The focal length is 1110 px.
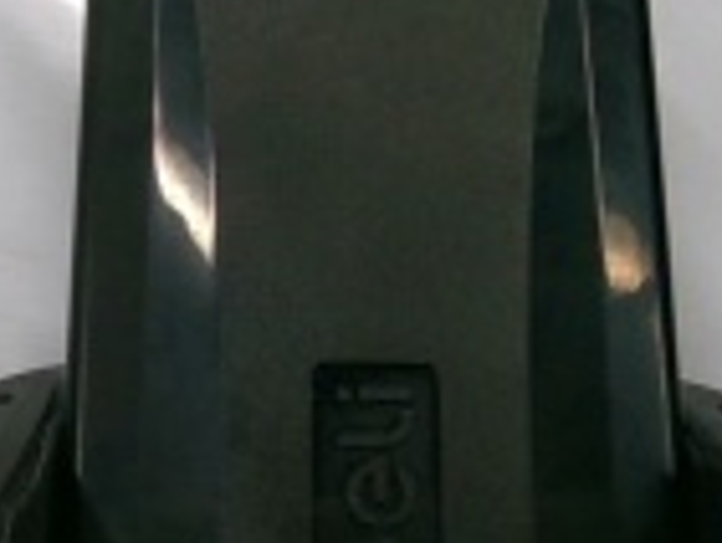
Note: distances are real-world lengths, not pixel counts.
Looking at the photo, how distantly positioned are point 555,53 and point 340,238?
0.86 inches

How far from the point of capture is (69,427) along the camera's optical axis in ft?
0.253

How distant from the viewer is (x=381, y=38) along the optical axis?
0.086 metres

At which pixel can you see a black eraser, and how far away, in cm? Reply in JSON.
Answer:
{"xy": [361, 391], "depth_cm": 7.8}

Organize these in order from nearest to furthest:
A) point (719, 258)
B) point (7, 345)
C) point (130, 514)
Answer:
point (130, 514)
point (7, 345)
point (719, 258)

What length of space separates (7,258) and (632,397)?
68mm

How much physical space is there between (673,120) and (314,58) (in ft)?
0.236

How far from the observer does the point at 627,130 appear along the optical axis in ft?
0.284

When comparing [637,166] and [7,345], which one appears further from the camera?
[7,345]

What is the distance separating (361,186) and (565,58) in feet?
0.061

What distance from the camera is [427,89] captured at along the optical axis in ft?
0.281

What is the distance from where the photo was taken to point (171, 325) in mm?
79

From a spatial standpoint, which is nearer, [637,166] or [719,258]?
[637,166]

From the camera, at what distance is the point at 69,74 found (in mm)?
124

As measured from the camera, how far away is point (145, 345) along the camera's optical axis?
0.078 m

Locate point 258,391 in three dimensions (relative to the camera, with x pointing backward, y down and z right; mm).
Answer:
(-78, 9, -7)

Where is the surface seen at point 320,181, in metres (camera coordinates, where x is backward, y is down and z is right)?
(-0.083, -0.006, -0.003)

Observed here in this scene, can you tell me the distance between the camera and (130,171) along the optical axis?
0.082 m
